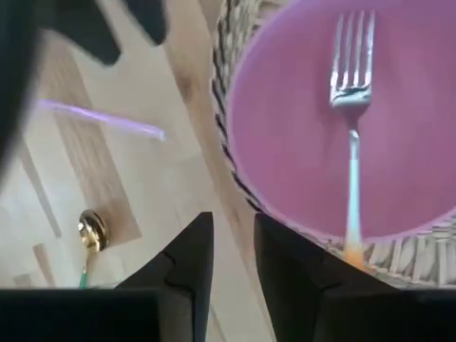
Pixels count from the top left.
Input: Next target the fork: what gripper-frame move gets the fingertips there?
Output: right 3.5 inches, then up 1.4 inches, then forward 4.8 inches
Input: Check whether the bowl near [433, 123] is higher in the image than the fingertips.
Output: yes
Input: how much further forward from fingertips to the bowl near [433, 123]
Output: roughly 3.8 inches
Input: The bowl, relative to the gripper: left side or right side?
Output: right
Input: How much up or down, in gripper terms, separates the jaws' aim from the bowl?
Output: up 0.6 inches
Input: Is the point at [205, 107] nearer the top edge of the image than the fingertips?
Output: yes
